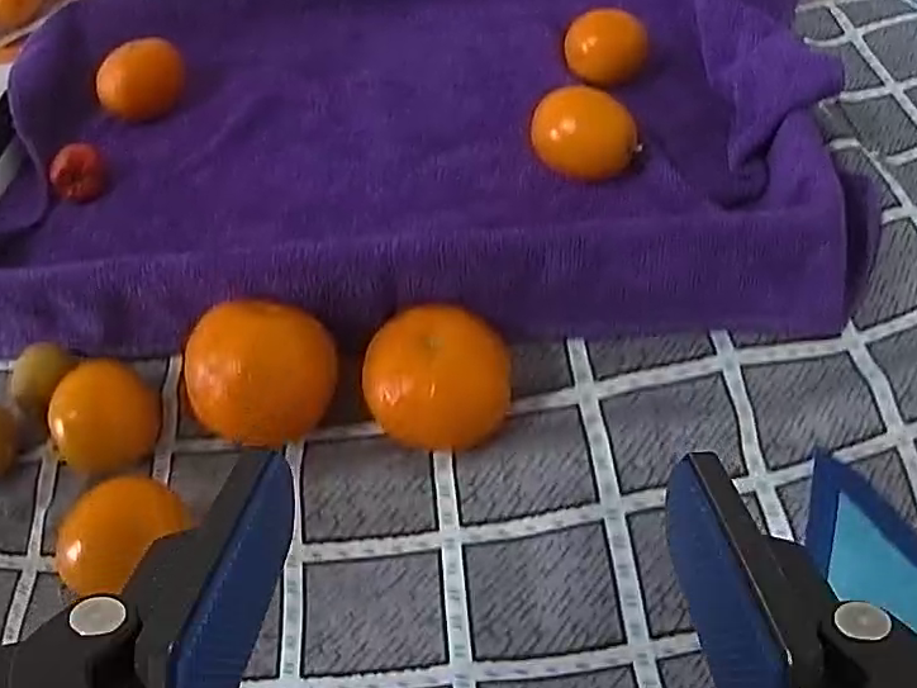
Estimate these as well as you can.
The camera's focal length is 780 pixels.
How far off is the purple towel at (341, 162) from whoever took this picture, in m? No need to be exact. 0.29 m
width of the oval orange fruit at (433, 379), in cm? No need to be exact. 4 cm
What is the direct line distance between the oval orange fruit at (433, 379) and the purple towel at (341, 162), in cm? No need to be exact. 12 cm
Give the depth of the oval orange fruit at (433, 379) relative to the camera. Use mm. 197 mm
